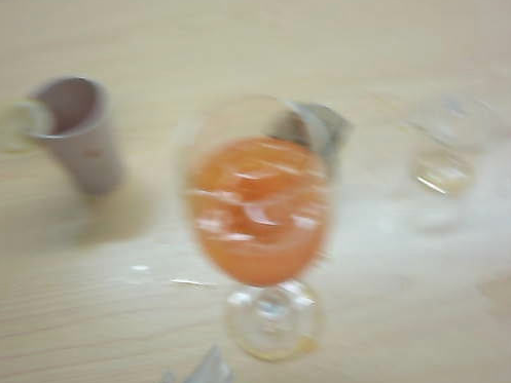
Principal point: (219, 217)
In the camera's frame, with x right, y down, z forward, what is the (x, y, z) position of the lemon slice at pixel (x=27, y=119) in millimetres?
-158, -81, 384

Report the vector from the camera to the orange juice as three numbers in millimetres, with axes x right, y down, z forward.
19, -13, 230

